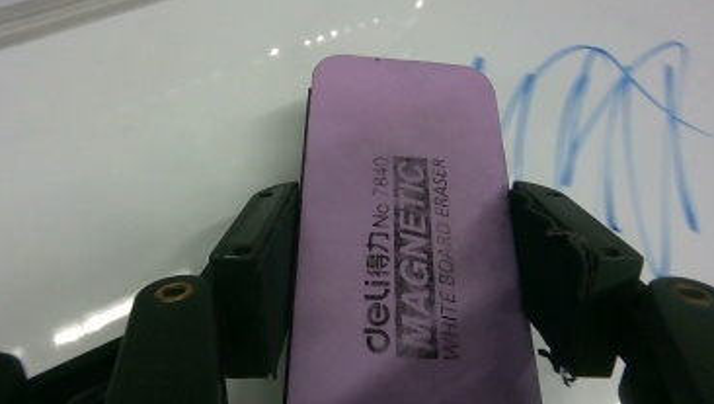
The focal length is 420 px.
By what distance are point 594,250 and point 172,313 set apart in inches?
2.56

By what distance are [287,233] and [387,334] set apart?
0.087ft

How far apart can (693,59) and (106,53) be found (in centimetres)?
22.3

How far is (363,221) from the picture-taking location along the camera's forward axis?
0.09m

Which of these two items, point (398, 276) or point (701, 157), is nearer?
point (398, 276)

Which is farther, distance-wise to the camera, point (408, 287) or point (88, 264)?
point (88, 264)

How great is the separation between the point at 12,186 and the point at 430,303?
4.81 inches

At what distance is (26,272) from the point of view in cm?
11.2

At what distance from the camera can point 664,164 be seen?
0.473ft

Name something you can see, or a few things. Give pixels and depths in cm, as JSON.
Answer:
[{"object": "purple whiteboard eraser", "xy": [404, 250], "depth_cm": 8.3}, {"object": "scribble", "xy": [625, 133], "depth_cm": 14.9}]

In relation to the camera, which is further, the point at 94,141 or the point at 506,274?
the point at 94,141

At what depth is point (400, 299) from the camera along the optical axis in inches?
3.10

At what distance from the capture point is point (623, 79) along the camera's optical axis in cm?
16.0

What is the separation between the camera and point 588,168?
0.462ft

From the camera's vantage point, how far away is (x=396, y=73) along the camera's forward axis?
10.1cm

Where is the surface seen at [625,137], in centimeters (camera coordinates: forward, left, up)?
(14.8, -9.5, 2.3)

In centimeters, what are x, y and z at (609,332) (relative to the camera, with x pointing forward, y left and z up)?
(6.9, -4.2, -2.2)

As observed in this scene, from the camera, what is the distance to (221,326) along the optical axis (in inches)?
2.73
